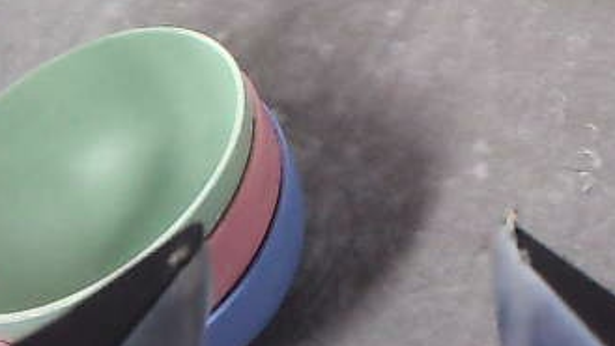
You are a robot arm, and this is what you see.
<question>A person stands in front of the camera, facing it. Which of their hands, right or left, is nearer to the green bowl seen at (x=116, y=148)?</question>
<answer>right</answer>
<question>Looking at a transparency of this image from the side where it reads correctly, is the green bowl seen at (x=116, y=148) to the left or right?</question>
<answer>left</answer>
